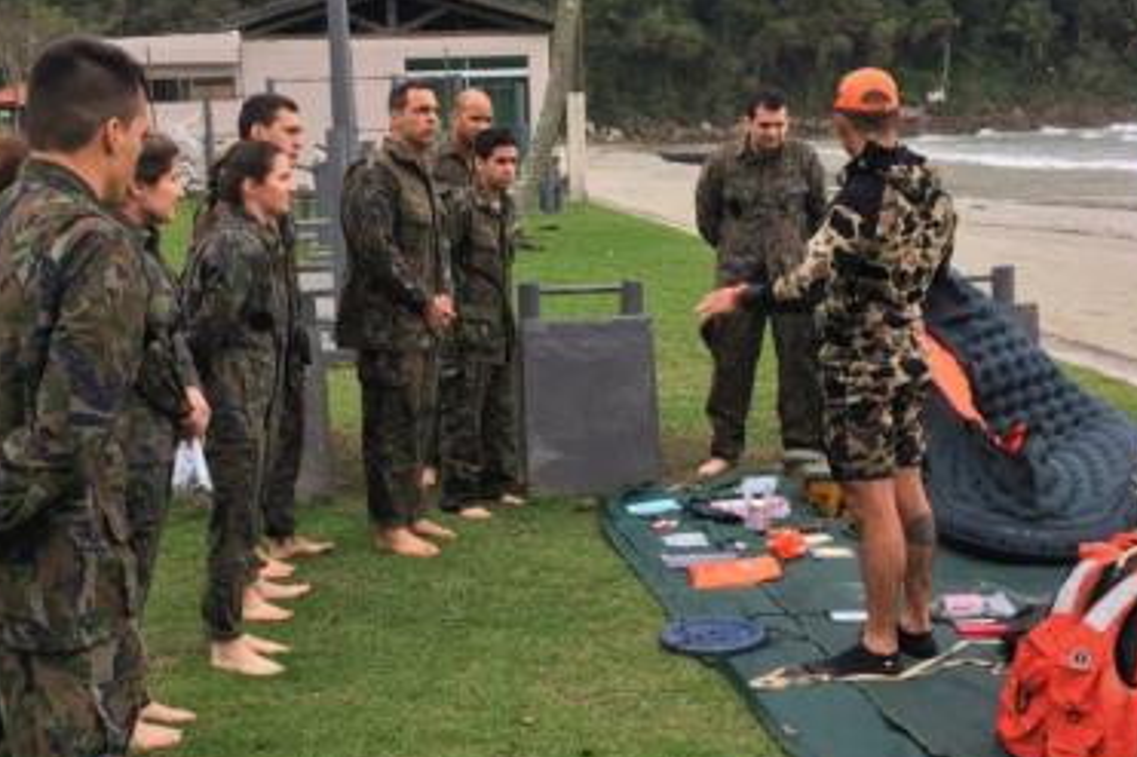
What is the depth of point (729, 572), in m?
6.04
